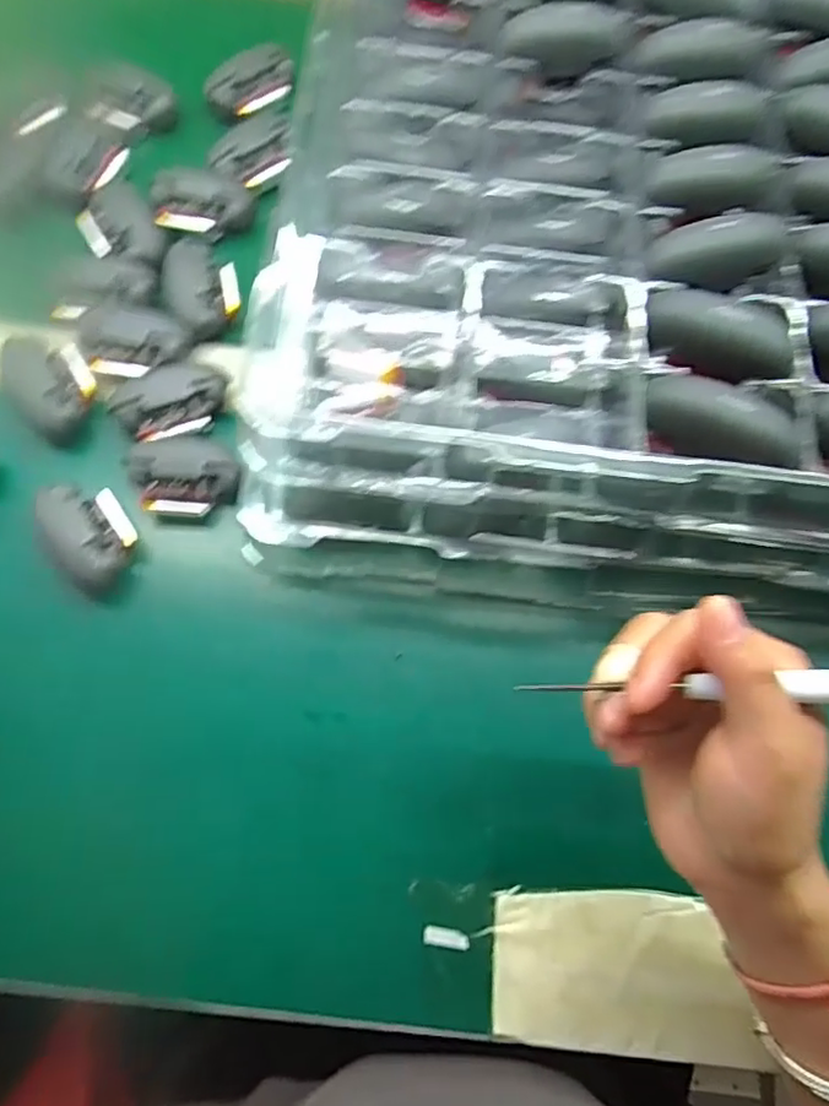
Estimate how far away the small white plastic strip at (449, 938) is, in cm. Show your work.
Opposite edges: (422, 934), (470, 943)
Physical size: about 2.3 cm
Apparent size = sqrt((470 - 422)^2 + (943 - 934)^2) = 49 px
Focal length: about 690 px
Depth = focal length * physical size / apparent size = 690 * 2.3 / 49 = 32.4 cm
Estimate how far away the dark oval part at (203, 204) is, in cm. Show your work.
Opposite edges: (150, 189), (254, 216)
Physical size: about 6.7 cm
Apparent size = sqrt((254 - 150)^2 + (216 - 189)^2) = 107 px
Depth = focal length * physical size / apparent size = 690 * 6.7 / 107 = 43.2 cm
